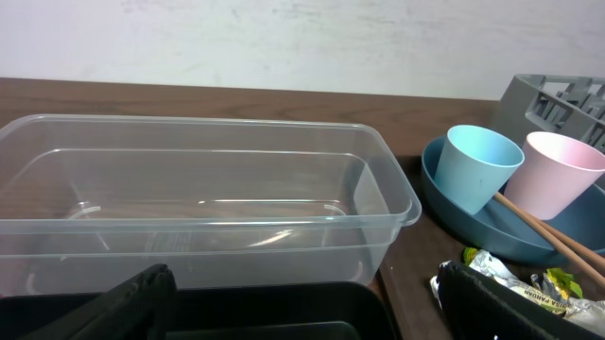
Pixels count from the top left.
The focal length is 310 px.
<question>fingertips to the blue plate at (584, 226), forward component along the approach axis only?</question>
<answer>7.7 inches from the fingertips.</answer>
<question>fingertips to the light blue cup at (474, 178), forward component along the approach axis only?</question>
<answer>7.9 inches from the fingertips.</answer>
<question>My fingers vs the light blue cup at (474, 178): how far apart, left to right?</question>
<answer>For the light blue cup at (474, 178): 6.7 inches right.</answer>
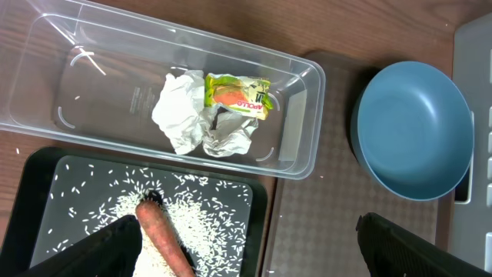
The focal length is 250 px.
<question>fingertips to the carrot at (152, 219), forward component along the approach axis only?</question>
<answer>5.9 inches from the fingertips.</answer>
<question>fingertips to the black tray at (44, 162), forward component along the approach axis only?</question>
<answer>7.0 inches from the fingertips.</answer>
<question>My fingers vs the carrot at (152, 219): how far apart, left to right?</question>
<answer>For the carrot at (152, 219): 4.4 inches left.</answer>
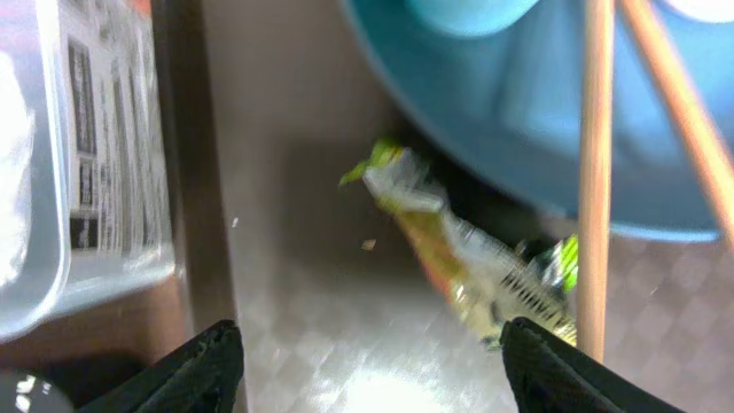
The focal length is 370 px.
<question>fingertips to the light blue cup at (462, 17), forward component along the approach axis only?</question>
<answer>3.5 inches from the fingertips.</answer>
<question>fingertips to the blue plate at (487, 90), forward component along the approach axis only?</question>
<answer>3.3 inches from the fingertips.</answer>
<question>My fingers vs the light blue cup at (462, 17): how far apart, left to right?</question>
<answer>For the light blue cup at (462, 17): 1.4 inches right.</answer>
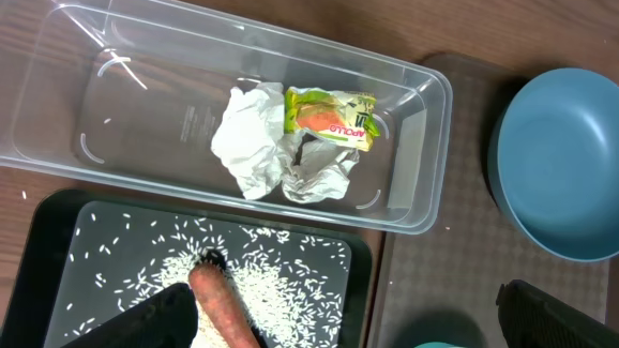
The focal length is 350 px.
<question>fingertips to the carrot at (215, 296), forward component along the approach axis only?</question>
<answer>5.8 inches from the fingertips.</answer>
<question>fingertips to the black tray at (46, 253), forward component along the approach axis only?</question>
<answer>6.1 inches from the fingertips.</answer>
<question>My fingers vs the carrot at (215, 296): how far apart, left to right?</question>
<answer>For the carrot at (215, 296): 4.3 inches left.</answer>
